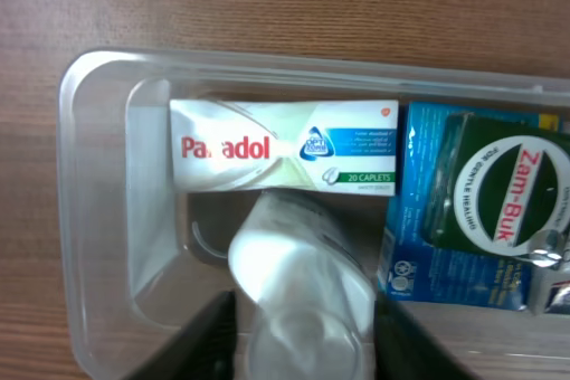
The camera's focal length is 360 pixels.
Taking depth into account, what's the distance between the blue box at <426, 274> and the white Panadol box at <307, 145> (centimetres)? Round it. 10 centimetres
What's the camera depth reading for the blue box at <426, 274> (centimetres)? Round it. 20 centimetres
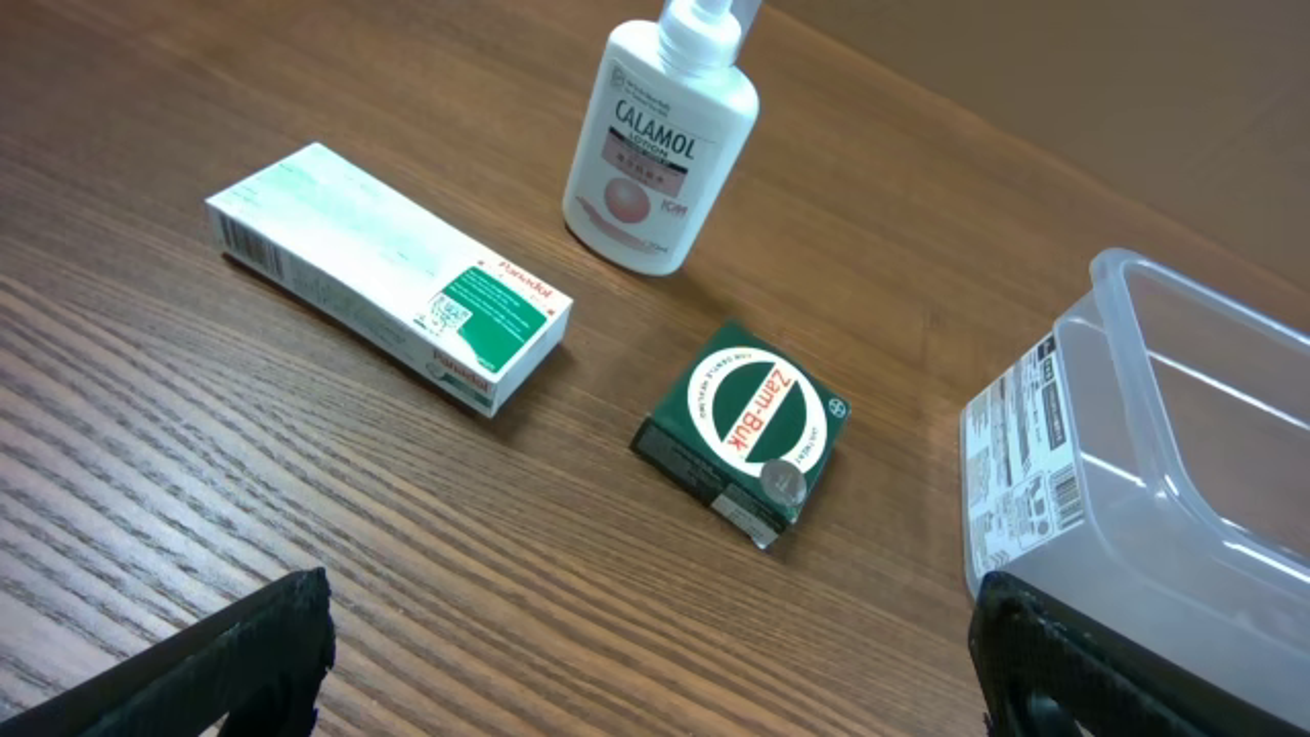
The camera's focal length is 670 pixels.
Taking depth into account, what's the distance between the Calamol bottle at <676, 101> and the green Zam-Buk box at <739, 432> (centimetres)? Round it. 12 centimetres
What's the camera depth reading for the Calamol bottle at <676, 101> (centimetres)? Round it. 24 centimetres
